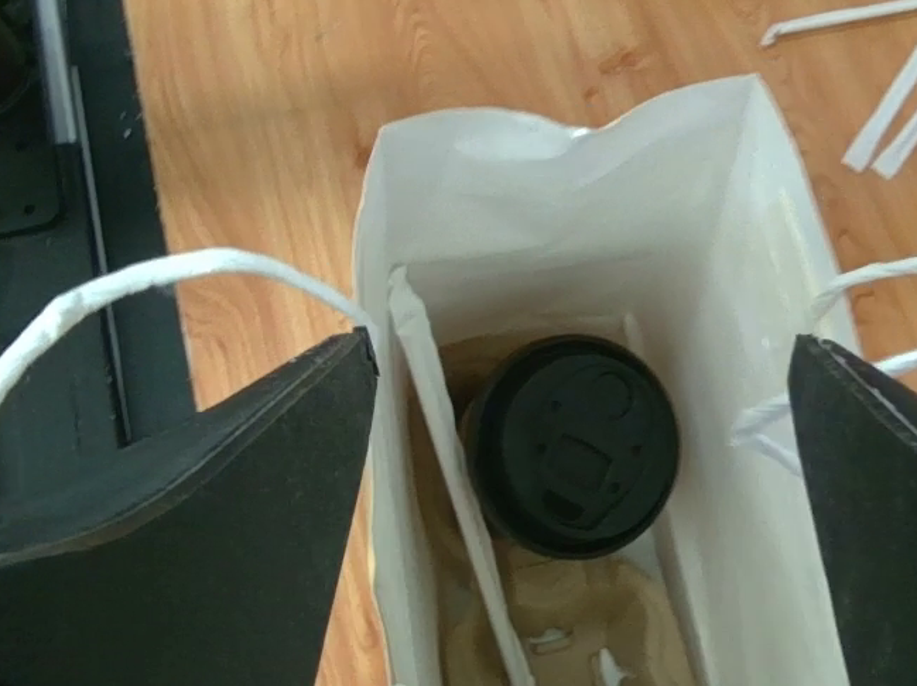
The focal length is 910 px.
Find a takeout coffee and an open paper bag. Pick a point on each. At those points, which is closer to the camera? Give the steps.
Takeout coffee: pixel (571, 445), depth ≈ 35.7 cm
Open paper bag: pixel (585, 202), depth ≈ 29.3 cm
Comparison: 29.3 < 35.7
Answer: open paper bag
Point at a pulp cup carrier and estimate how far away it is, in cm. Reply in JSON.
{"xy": [585, 678], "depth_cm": 42.2}
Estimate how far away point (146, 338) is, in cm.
48.1
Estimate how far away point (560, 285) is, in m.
0.357
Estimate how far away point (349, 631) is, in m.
0.436
